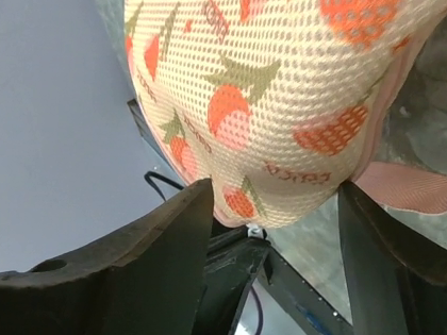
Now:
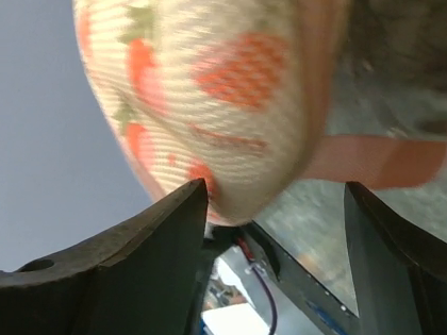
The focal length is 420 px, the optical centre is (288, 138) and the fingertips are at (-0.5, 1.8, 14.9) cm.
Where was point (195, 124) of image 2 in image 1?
[272, 163]
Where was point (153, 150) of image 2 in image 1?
[195, 163]
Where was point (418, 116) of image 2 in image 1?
[442, 157]
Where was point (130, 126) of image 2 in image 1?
[176, 138]
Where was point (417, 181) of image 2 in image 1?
[434, 209]
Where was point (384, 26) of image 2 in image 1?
[426, 83]
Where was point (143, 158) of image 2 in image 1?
[186, 166]
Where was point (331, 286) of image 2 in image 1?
[325, 293]
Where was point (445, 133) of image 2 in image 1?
out of view
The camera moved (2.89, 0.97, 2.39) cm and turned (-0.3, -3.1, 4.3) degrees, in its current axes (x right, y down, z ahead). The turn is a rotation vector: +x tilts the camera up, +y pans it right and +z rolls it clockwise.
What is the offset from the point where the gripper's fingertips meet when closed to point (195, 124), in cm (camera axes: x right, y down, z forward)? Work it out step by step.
Same point in image 1: (272, 163)
Lens distortion: small
Without the rotation = (272, 163) rotated by (0.3, 3.1, -4.3) degrees = (297, 161)
Disparity in x = 297 - 195 = 102 px
Pixels from centre = 297 - 288 = 9 px
Depth = (focal length · move right - pixels from centre · move ahead) / disparity = (420 · 2.89 - 9 · 2.39) / 102 = (1213.8 - 21.51) / 102 = 1192.29 / 102 = 11.7 cm
Right of the camera = (x - centre x) · depth / focal length = (195 - 288) · 11.7 / 420 = -2.6 cm
Down from the camera = (y - centre y) · depth / focal length = (124 - 138) · 11.7 / 420 = -0.4 cm
Offset = (right, down, depth) - fingertips = (-2.6, -0.4, 11.7) - (-0.5, 1.8, 14.9) = (-2.1, -2.2, -3.2) cm
Would the fingertips close on that exact spot? no
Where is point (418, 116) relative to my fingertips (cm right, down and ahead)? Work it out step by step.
Same point in image 1: (442, 157)
Lens distortion: small
Without the rotation = (442, 157) rotated by (0.3, 3.1, -4.3) degrees = (469, 142)
Disparity in x = 469 - 418 = 51 px
Pixels from centre = 469 - 288 = 181 px
Depth = (focal length · move right - pixels from centre · move ahead) / disparity = (420 · 2.89 - 181 · 2.39) / 51 = (1213.8 - 432.59) / 51 = 781.21 / 51 = 15.3 cm
Right of the camera = (x - centre x) · depth / focal length = (418 - 288) · 15.3 / 420 = 4.7 cm
Down from the camera = (y - centre y) · depth / focal length = (116 - 138) · 15.3 / 420 = -0.8 cm
Offset = (right, down, depth) - fingertips = (4.7, -0.8, 15.3) - (-0.5, 1.8, 14.9) = (5.2, -2.6, 0.4) cm
Would the fingertips close on that exact spot? no
